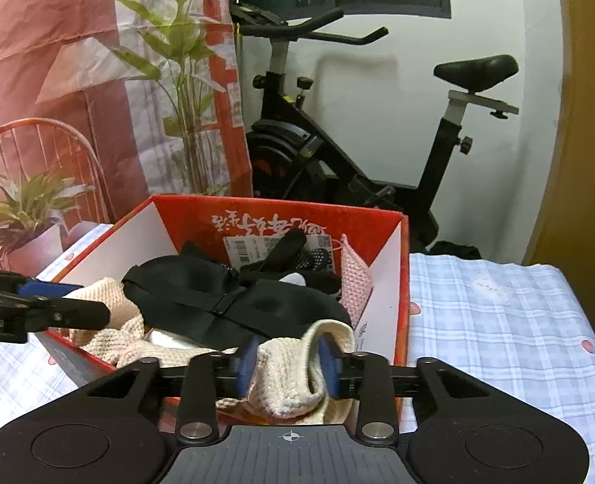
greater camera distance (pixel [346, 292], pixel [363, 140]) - Pixel [363, 140].
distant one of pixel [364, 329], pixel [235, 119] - Pixel [235, 119].
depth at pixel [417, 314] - 33.8 centimeters.
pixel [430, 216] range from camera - 92.0 centimeters.
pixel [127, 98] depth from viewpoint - 58.9 centimeters.
